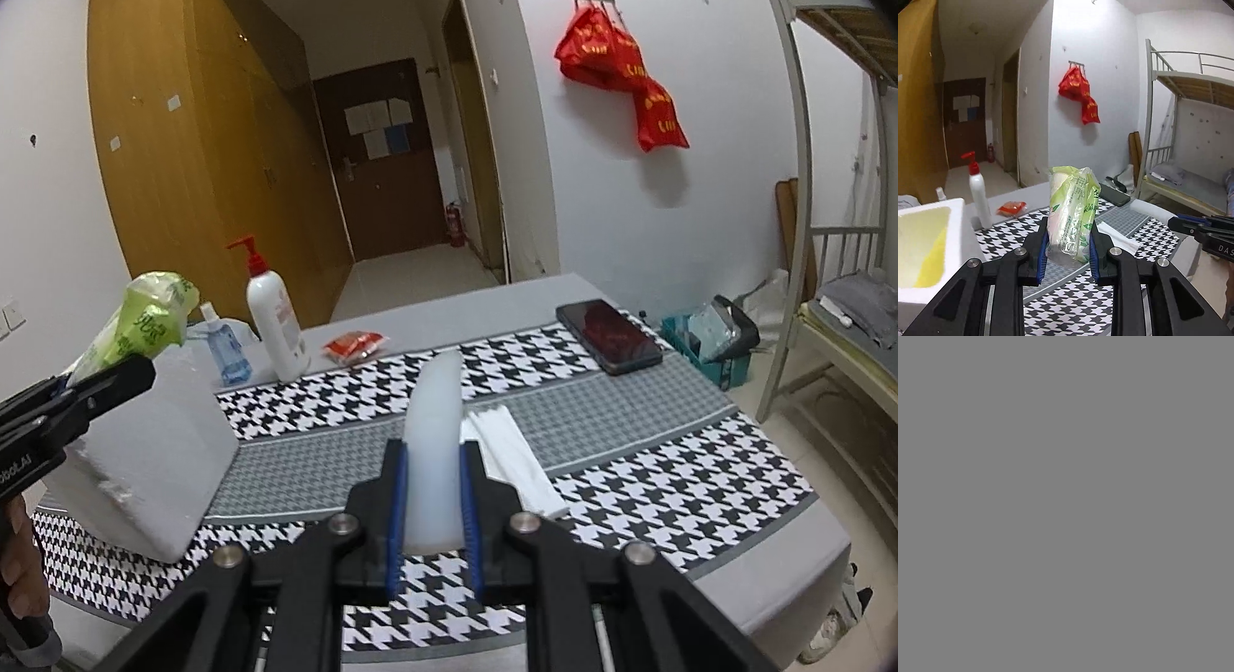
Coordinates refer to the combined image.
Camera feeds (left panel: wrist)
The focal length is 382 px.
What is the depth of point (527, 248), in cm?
177.4
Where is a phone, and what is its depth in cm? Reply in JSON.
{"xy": [608, 335], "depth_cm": 42.1}
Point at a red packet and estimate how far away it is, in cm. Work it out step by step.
Location: (353, 345)
Endpoints: (329, 358), (379, 333)
Size in the image = √((379 - 329)² + (358 - 333)²) = 56 px
Real size ≈ 7.8 cm
Depth = focal length · real size / size in the image = 382 · 7.8 / 56 = 53.2 cm
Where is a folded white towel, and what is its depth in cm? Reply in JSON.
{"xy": [512, 447], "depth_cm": 29.1}
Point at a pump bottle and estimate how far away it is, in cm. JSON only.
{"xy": [271, 321], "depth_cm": 44.7}
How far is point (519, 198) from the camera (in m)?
1.68
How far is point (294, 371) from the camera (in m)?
0.48
